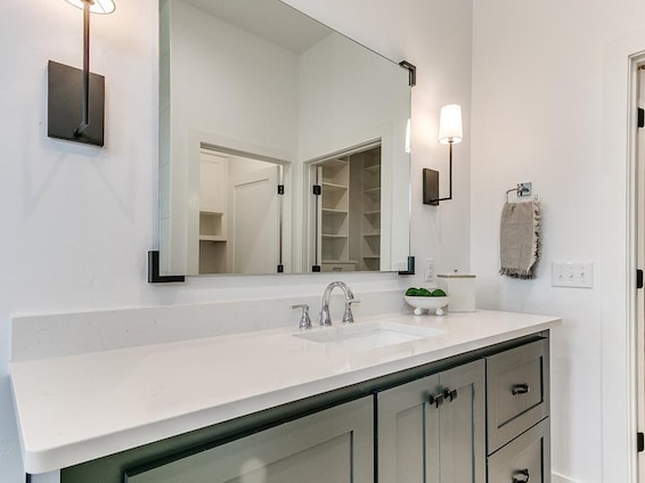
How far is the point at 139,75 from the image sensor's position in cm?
116

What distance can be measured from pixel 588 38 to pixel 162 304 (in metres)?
2.11

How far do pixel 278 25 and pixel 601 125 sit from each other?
1443 mm

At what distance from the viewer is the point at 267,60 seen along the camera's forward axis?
4.80ft

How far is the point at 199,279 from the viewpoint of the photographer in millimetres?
1266

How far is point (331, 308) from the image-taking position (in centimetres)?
158

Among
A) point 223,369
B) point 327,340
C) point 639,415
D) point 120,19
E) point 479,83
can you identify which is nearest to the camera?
point 223,369

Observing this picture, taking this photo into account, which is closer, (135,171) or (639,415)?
(135,171)

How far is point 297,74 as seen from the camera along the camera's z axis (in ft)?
5.06

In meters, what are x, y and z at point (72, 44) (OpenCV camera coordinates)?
(-0.63, -0.50, 1.05)

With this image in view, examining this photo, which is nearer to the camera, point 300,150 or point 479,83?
point 300,150

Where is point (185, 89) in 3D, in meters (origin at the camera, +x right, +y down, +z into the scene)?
(-0.42, -0.46, 1.25)

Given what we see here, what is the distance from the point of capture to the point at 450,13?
2.15 metres

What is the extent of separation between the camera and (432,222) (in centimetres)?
203

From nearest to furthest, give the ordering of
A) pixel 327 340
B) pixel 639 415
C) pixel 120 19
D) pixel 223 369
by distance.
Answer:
1. pixel 223 369
2. pixel 120 19
3. pixel 327 340
4. pixel 639 415

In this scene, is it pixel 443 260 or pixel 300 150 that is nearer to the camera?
pixel 300 150

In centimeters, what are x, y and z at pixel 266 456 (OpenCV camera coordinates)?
(-10, 40, 77)

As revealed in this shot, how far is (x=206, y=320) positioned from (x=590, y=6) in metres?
2.12

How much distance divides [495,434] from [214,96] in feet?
4.71

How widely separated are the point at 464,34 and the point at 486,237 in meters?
1.14

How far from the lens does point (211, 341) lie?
1.22 metres

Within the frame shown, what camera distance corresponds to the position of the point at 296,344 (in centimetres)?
118

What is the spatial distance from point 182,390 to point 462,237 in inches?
70.2
